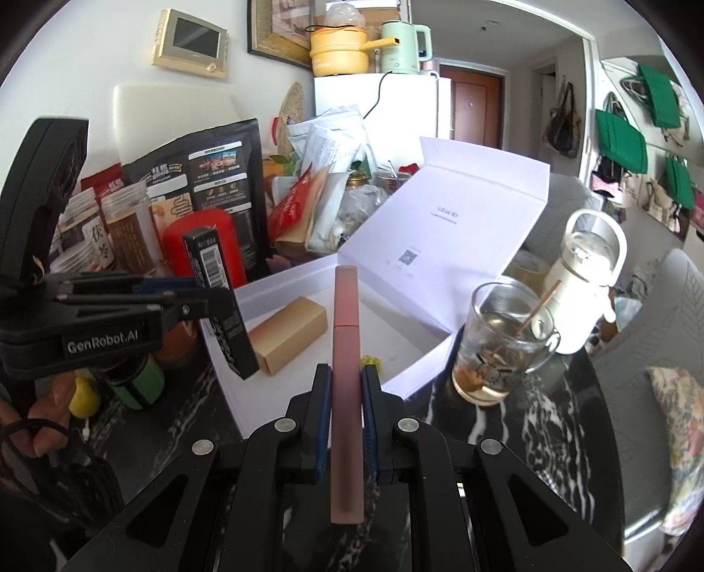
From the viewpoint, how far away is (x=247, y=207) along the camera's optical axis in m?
0.387

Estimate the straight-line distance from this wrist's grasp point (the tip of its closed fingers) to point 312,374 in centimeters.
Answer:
17.7

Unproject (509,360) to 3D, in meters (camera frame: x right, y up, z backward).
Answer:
(0.138, -0.050, -0.196)

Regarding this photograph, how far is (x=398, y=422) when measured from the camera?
74 mm

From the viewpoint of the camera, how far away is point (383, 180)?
2.076 feet

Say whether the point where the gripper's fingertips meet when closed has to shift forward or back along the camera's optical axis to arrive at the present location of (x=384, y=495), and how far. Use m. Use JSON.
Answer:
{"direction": "forward", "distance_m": 0.058}

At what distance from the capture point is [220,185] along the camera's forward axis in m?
0.359

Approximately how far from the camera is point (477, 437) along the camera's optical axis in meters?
0.223

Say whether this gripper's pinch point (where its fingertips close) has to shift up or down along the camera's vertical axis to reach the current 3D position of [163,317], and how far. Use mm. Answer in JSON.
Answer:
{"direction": "up", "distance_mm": 29}

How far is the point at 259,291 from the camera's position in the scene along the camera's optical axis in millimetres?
359

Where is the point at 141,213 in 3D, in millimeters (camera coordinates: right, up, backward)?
(-217, 92, -216)

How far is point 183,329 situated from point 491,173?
0.460 meters

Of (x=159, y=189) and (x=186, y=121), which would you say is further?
(x=186, y=121)

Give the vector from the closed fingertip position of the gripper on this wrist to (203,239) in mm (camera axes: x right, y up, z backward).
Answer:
(-87, 73, -15)

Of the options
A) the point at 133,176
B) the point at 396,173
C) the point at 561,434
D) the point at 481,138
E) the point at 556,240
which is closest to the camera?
the point at 561,434

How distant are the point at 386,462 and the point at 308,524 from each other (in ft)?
0.596

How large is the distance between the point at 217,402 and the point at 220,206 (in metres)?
0.286

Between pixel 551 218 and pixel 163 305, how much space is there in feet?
2.448

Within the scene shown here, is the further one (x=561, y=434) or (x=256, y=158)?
(x=256, y=158)

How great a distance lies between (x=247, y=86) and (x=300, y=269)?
625 mm

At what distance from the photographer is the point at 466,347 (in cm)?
23.5

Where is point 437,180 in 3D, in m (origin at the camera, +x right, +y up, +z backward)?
(0.143, 0.188, -0.377)

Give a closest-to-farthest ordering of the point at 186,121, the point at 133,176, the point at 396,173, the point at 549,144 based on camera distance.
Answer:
the point at 133,176 → the point at 186,121 → the point at 396,173 → the point at 549,144

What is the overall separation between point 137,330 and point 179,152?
37.1cm

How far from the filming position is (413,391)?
0.895ft

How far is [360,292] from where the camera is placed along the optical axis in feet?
1.274

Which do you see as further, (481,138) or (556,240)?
(481,138)
